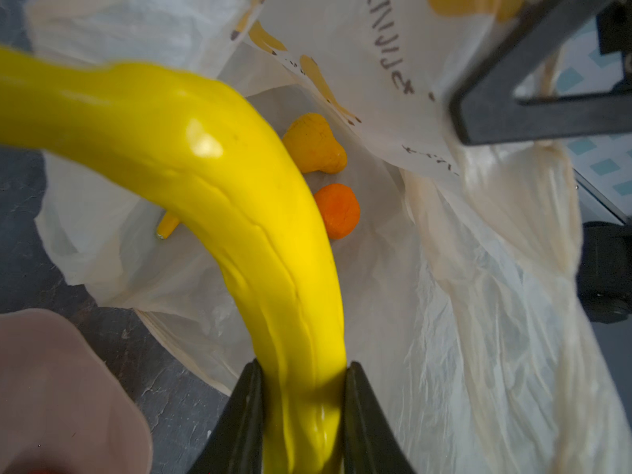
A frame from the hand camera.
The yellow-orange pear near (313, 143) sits 11.3 inches from the camera.
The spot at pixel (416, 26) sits 3.2 inches from the camera.
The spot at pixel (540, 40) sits 2.7 inches from the camera.
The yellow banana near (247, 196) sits 2.3 inches from the camera.
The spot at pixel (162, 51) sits 2.8 inches from the camera.
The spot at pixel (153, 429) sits 8.8 inches from the camera.
